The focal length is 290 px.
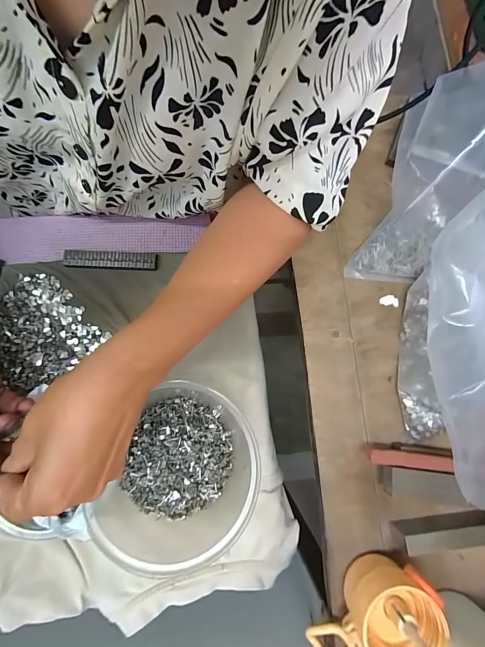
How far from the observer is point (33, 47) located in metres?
0.159

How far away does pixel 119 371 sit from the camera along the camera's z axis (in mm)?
172

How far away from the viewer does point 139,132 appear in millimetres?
189

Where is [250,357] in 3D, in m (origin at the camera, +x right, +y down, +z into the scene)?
(0.008, 0.037, 0.334)

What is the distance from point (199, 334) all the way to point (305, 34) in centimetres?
17.2

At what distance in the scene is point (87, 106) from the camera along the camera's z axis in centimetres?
17.6

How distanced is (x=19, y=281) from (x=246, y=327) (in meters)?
0.252

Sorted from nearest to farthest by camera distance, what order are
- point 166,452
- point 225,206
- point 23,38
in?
point 23,38 < point 225,206 < point 166,452

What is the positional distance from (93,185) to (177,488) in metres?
0.279

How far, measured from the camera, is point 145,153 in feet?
0.666

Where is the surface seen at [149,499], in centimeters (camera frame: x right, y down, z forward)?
(-8.6, 15.9, 27.1)

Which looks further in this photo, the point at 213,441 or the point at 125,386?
the point at 213,441

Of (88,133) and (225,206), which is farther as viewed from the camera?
(225,206)

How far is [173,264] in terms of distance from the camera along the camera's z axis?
0.334m

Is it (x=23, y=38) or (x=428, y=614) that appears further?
(x=428, y=614)

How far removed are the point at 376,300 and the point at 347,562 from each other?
0.824 feet

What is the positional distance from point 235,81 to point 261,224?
87 mm

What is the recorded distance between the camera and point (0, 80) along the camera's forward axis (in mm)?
171

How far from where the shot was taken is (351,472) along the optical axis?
29.5cm

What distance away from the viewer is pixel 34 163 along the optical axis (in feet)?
0.857

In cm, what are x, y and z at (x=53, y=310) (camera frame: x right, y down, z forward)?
(-20.3, -1.5, 30.6)

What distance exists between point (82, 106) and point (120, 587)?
0.397m

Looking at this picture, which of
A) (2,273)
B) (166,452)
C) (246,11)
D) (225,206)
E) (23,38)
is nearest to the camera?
(246,11)
